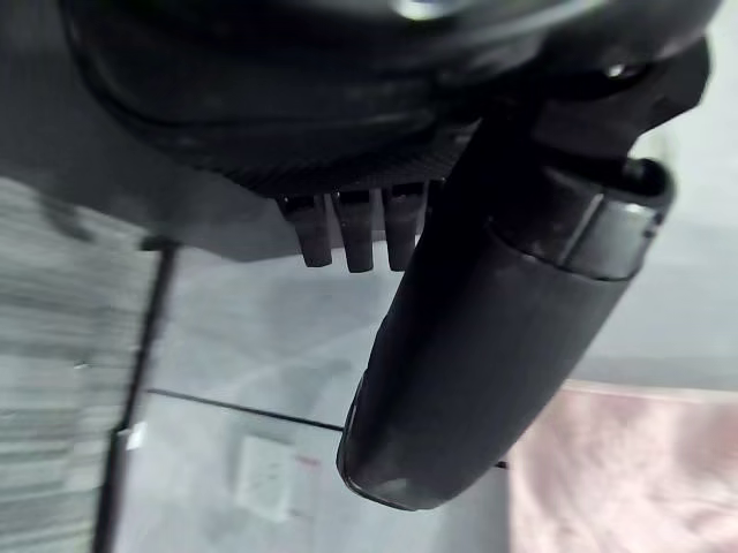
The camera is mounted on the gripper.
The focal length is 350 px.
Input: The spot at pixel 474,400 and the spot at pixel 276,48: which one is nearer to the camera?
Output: spot at pixel 276,48
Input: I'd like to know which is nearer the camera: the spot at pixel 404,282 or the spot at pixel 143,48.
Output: spot at pixel 143,48
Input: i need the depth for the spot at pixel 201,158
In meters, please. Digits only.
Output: 0.062
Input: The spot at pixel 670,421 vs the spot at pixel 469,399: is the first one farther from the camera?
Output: Yes.
